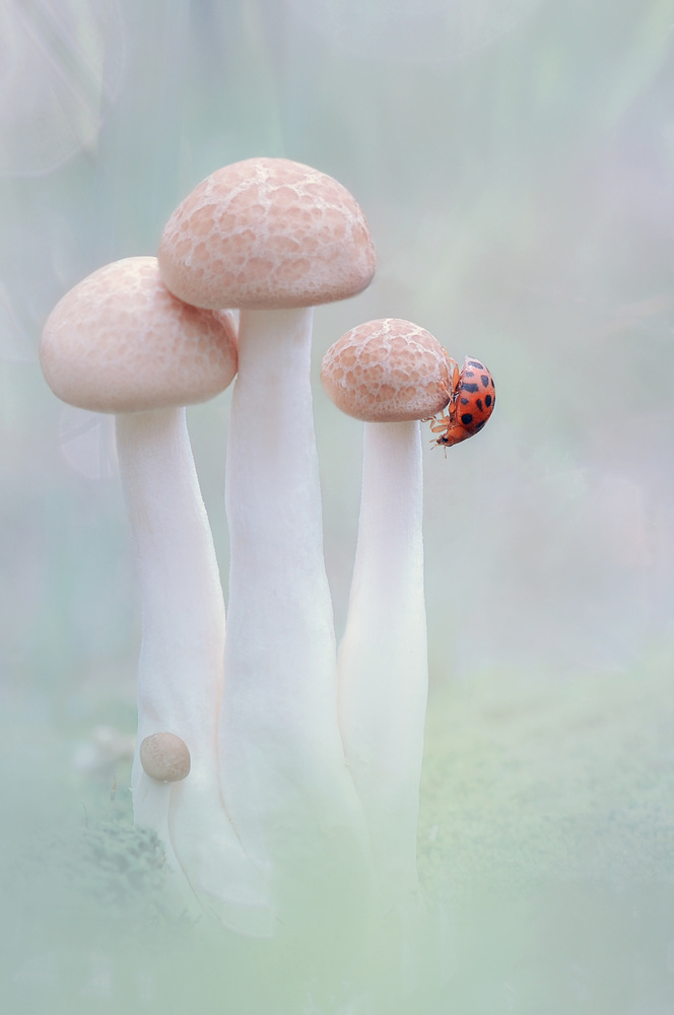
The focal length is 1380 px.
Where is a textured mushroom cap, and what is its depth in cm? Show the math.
Position in the image: (266, 240)
Edge pixels: (160, 244), (369, 235)
Span in the image = √((369 - 160)² + (244 - 235)²) = 209 px
Actual span ≈ 1.5 cm
Distance from the camera = focal length · actual span / span in the image = 1380 · 1.5 / 209 = 9.9 cm
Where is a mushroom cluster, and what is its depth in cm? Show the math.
Position in the image: (278, 682)
Edge pixels: (229, 171), (302, 907)
Span in the image = √((302 - 229)² + (907 - 171)²) = 740 px
Actual span ≈ 6.2 cm
Distance from the camera = focal length · actual span / span in the image = 1380 · 6.2 / 740 = 11.6 cm
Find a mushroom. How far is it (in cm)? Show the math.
Position in the image: (275, 498)
Edge pixels: (260, 158), (300, 879)
Span in the image = √((300 - 260)² + (879 - 158)²) = 722 px
Actual span ≈ 5.9 cm
Distance from the camera = focal length · actual span / span in the image = 1380 · 5.9 / 722 = 11.3 cm
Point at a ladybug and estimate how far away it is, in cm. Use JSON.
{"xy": [466, 403], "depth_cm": 11.5}
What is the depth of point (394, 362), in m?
0.110
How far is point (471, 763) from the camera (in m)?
0.136
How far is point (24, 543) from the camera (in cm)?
14.5
